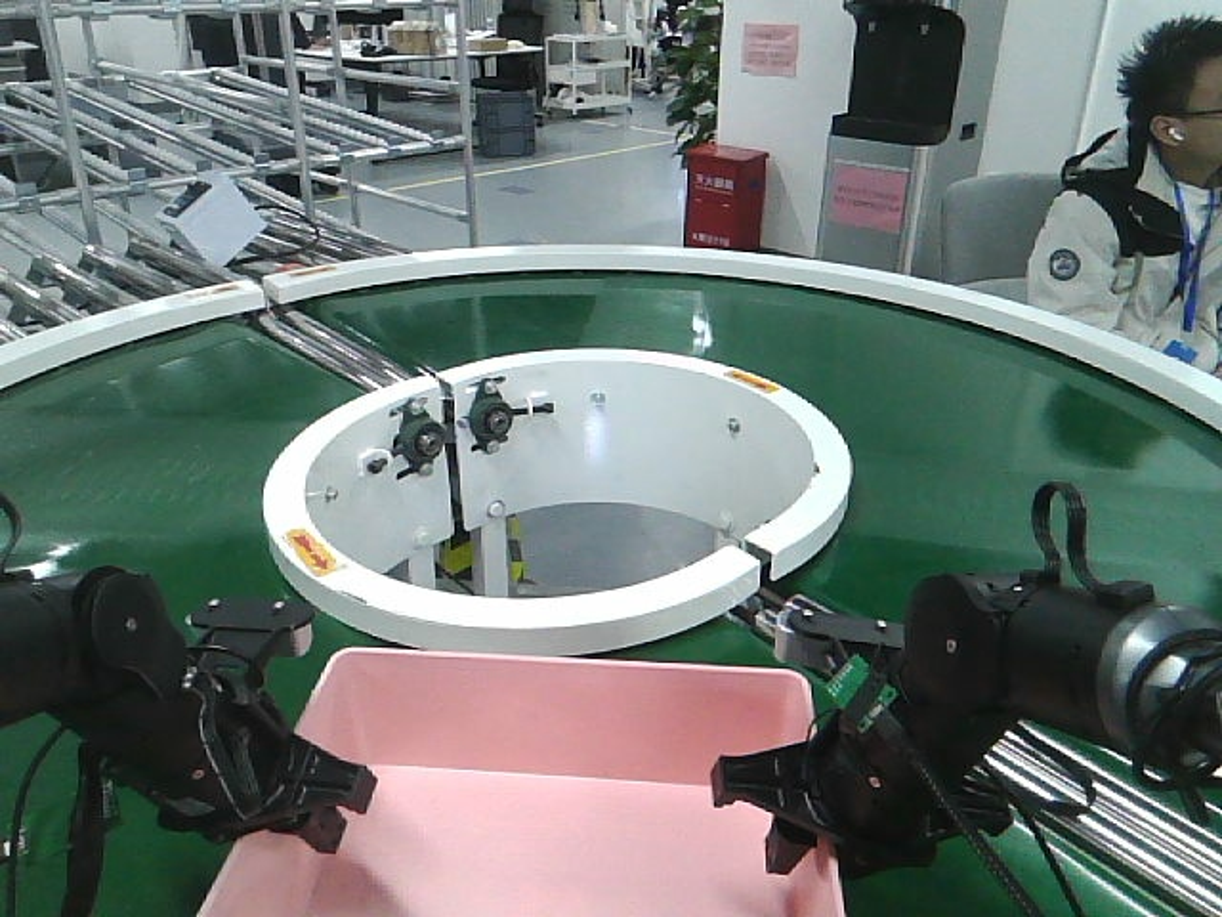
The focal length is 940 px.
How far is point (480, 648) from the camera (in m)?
0.776
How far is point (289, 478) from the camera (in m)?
0.991
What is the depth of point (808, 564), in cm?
90.1
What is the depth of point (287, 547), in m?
0.893
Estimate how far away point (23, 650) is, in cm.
36.0
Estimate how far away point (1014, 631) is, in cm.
36.8
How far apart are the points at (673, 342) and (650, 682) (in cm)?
88.5
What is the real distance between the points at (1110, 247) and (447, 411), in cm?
130.3
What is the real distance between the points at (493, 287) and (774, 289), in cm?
51.9
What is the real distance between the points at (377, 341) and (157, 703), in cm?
108.9
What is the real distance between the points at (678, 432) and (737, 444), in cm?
9.6
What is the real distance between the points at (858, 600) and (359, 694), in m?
0.463
